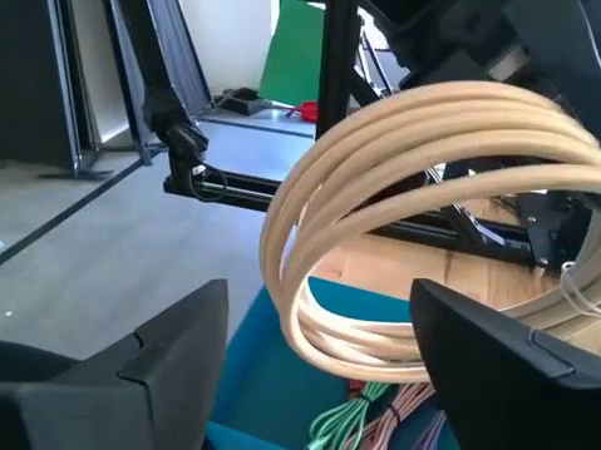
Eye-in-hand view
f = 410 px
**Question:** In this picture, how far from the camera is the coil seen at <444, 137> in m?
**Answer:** 0.12 m

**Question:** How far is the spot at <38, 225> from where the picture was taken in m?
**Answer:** 2.12 m

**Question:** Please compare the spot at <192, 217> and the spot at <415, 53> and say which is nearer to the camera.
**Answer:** the spot at <415, 53>

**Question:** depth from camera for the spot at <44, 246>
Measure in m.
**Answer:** 1.94 m

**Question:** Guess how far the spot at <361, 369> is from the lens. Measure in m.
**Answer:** 0.18 m

